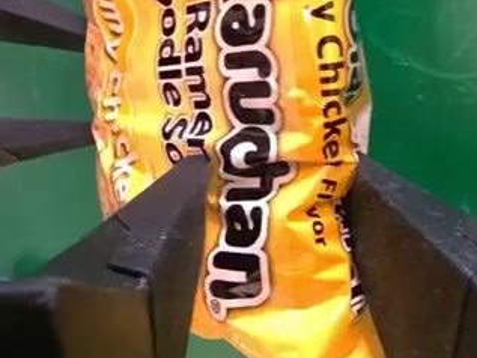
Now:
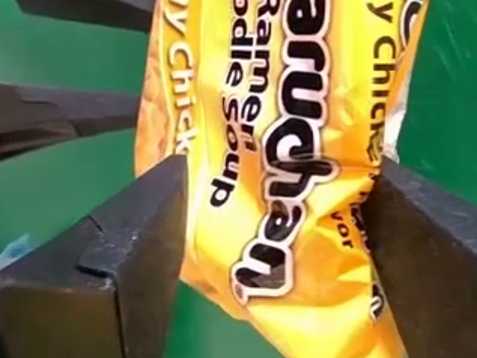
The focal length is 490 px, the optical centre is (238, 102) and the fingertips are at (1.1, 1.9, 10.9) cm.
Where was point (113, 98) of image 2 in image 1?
[50, 125]
